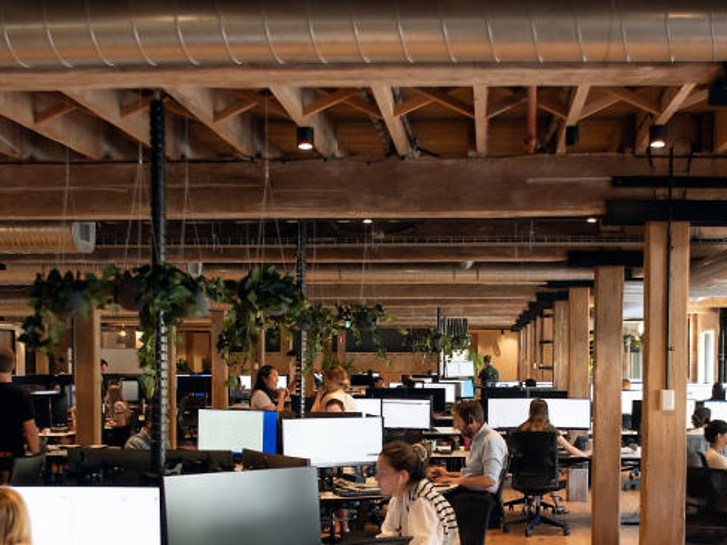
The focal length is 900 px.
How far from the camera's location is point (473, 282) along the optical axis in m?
14.2

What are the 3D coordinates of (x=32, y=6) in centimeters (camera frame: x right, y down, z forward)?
(-116, -93, 329)

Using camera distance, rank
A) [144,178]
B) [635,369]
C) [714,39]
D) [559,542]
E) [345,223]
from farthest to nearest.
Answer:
1. [635,369]
2. [345,223]
3. [559,542]
4. [144,178]
5. [714,39]

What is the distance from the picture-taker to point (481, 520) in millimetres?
4653

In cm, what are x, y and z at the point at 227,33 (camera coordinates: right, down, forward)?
(-47, -84, 325)

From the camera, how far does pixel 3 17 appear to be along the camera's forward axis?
3.31m

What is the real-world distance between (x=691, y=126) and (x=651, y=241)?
92 centimetres

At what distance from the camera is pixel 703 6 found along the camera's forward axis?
10.1 ft

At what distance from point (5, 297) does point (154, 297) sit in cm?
1619

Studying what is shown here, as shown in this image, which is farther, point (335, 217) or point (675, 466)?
point (335, 217)

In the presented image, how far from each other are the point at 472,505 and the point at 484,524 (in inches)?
4.9

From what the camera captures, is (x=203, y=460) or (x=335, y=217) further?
(x=335, y=217)

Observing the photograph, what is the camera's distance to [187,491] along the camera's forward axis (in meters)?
4.03

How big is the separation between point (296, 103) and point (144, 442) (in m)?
3.16

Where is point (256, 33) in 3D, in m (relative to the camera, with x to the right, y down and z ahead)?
(-0.37, -0.84, 3.25)

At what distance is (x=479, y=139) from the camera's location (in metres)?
5.95

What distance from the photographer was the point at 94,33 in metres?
3.28

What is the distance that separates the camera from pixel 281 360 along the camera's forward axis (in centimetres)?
3185

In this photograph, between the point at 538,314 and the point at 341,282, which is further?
the point at 538,314

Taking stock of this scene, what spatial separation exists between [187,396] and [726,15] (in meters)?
14.6

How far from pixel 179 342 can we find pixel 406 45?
5881 mm

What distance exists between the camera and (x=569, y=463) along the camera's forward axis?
11306mm

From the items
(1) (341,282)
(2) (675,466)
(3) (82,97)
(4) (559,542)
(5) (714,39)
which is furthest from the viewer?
(1) (341,282)
